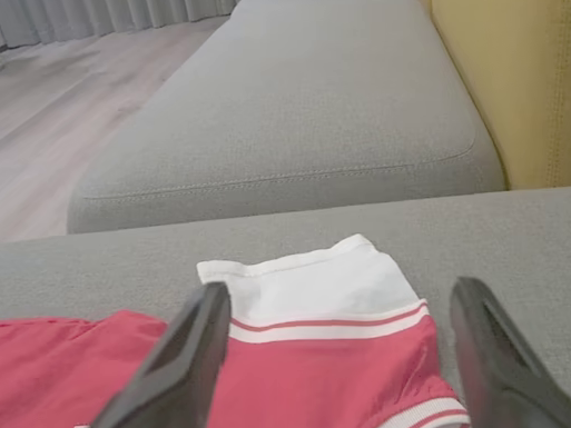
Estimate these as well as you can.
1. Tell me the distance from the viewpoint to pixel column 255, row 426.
0.27 meters
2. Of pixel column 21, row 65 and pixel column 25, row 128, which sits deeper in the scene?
pixel column 21, row 65
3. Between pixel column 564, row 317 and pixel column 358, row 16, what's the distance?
1.06 meters
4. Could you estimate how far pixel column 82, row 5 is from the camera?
3.86 meters
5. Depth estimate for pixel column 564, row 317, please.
0.30 meters
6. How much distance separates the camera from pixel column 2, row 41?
4.06 meters
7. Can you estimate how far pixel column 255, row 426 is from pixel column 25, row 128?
2.28 meters
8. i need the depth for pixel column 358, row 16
1.24 meters
